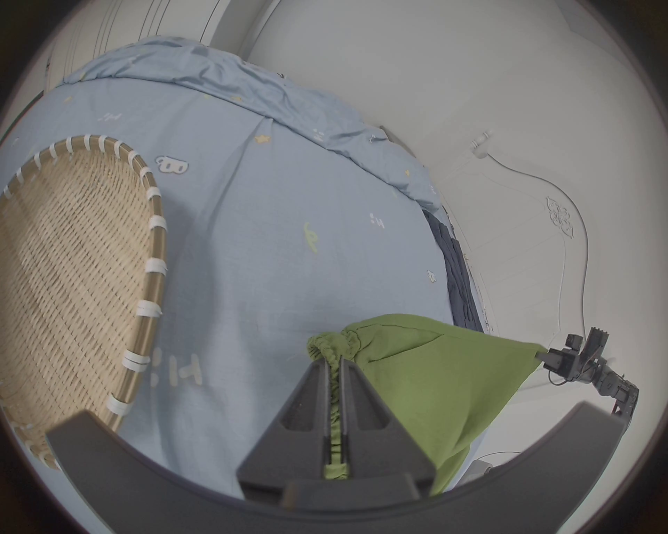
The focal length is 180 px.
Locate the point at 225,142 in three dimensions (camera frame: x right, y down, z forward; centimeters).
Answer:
(-18.5, -21.4, 24.0)

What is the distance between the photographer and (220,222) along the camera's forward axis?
19.0 centimetres

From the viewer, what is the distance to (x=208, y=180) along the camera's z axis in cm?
19.8

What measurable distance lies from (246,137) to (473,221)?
111.0cm

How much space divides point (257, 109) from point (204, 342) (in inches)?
19.34

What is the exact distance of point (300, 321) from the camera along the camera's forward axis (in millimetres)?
201

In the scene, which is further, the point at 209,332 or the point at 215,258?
the point at 215,258

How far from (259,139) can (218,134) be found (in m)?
0.08

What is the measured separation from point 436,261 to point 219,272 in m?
0.58

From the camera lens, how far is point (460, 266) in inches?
26.52

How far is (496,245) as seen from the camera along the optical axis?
0.72m

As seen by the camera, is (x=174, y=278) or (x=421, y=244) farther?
(x=421, y=244)

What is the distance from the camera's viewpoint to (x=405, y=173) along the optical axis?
0.60 metres

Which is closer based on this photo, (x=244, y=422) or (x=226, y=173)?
(x=244, y=422)

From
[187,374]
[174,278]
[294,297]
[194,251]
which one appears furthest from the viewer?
[294,297]

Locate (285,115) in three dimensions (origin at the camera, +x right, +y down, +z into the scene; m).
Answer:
(-0.121, -0.379, 0.361)

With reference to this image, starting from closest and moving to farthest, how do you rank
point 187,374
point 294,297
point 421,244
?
point 187,374 < point 294,297 < point 421,244

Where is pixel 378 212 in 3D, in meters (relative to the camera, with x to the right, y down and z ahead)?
(0.108, -0.134, 0.427)

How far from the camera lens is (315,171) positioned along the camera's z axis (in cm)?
34.8

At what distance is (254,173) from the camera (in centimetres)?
25.2

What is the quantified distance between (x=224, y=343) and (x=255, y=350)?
3.0 cm

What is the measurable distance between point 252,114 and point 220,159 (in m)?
0.21

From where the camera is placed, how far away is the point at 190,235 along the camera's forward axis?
0.16 metres
